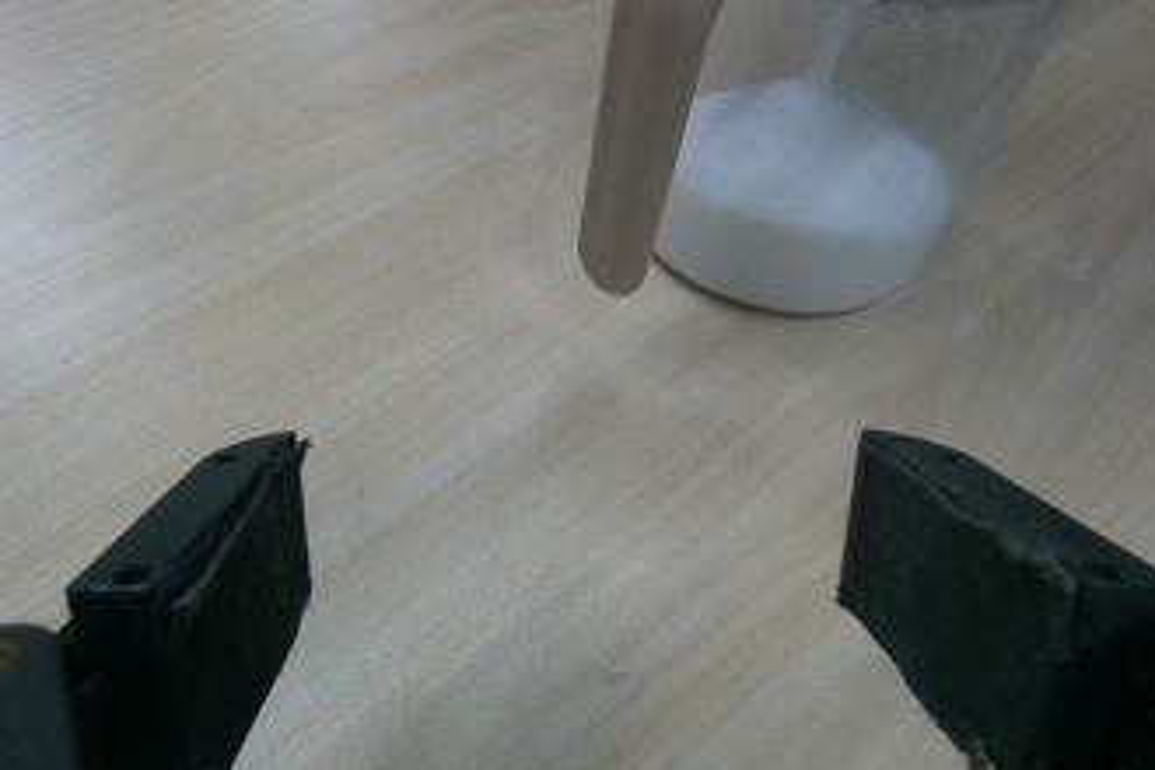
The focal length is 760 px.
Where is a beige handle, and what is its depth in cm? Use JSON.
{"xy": [645, 57], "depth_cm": 12.5}
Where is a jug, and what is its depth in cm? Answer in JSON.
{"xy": [841, 96], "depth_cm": 14.6}
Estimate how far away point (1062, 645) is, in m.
0.06
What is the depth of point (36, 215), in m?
0.21
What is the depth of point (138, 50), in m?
0.26
